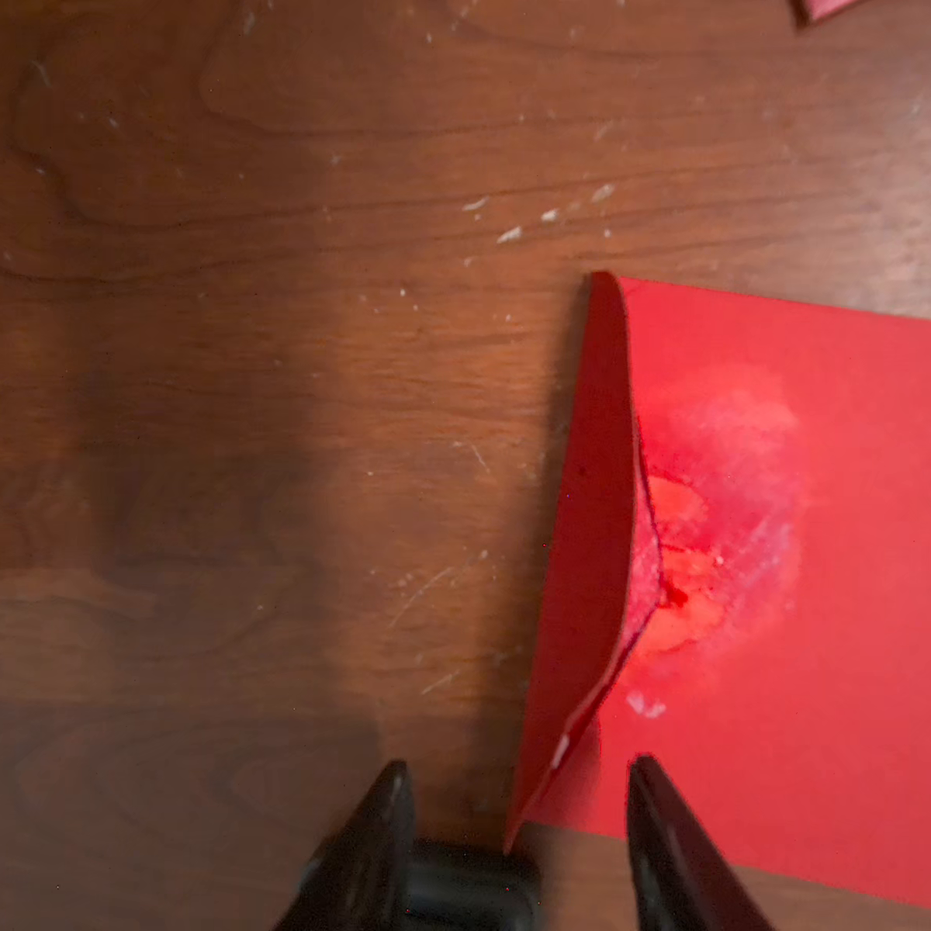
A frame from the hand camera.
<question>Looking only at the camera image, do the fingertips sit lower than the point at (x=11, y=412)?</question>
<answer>yes</answer>
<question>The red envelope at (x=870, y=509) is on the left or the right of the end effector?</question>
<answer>right</answer>
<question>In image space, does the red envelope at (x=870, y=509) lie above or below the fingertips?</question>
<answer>above</answer>
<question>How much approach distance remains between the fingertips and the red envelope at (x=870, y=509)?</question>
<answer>5.9 cm</answer>
